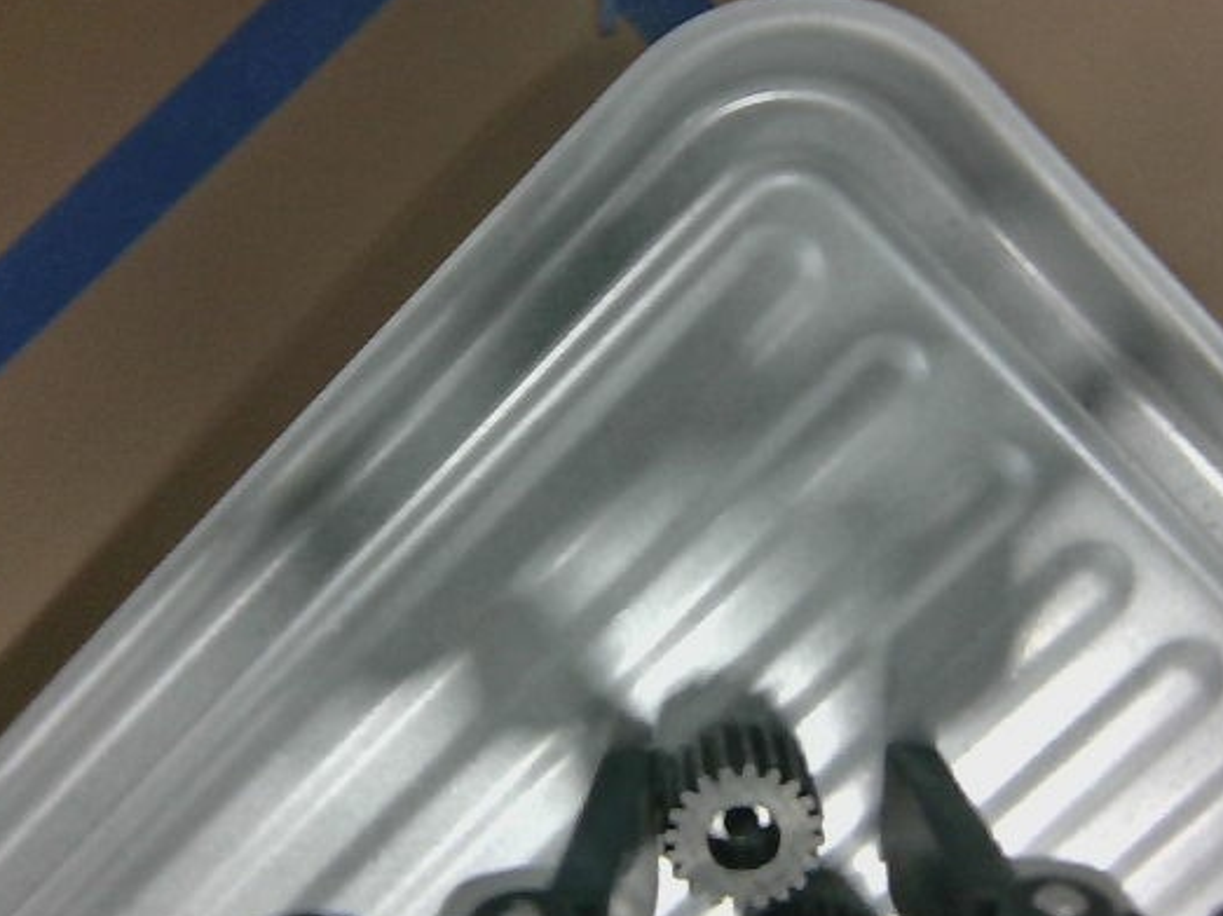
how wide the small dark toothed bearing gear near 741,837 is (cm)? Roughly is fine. approx. 2 centimeters
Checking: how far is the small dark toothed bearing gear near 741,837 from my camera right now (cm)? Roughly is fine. approx. 15 centimeters
